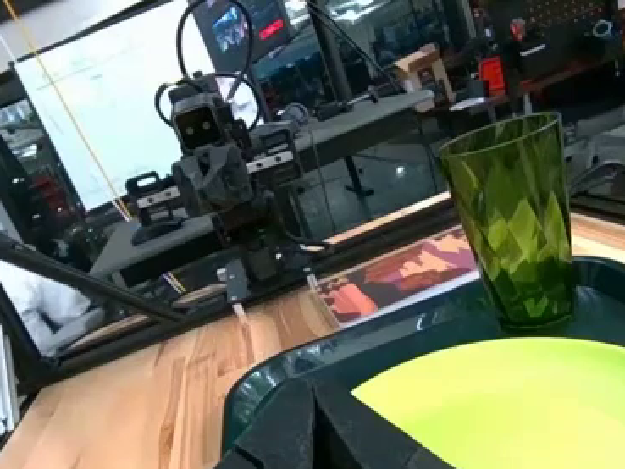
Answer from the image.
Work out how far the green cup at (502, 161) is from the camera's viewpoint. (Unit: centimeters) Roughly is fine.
39 cm
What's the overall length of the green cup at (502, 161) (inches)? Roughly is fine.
7 in
